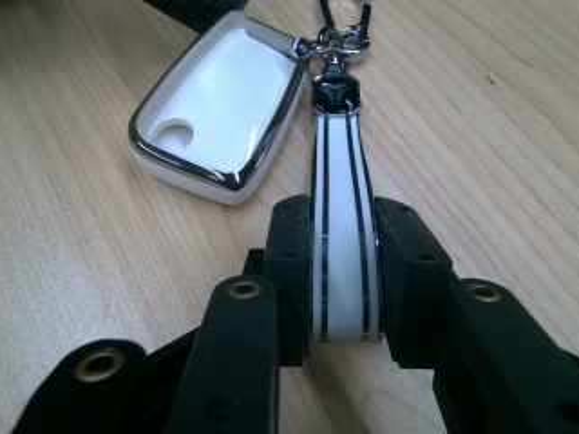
**Tell me how far it is between the white key fob near (221,109) and the white strap near (342,181). Report lengths in inches.**
1.9

**What distance is the white strap near (342,181) from the camera at? Report lengths in inches.**
3.7

**The spot at (15,281) is it farther from camera than the spot at (549,118)?**
no

**Find the distance between the spot at (569,339) and the camera. Report lengths in inches.**
4.1

**Which object, the spot at (360,199) or the white key fob near (221,109), has more distance to the camera?**
white key fob near (221,109)

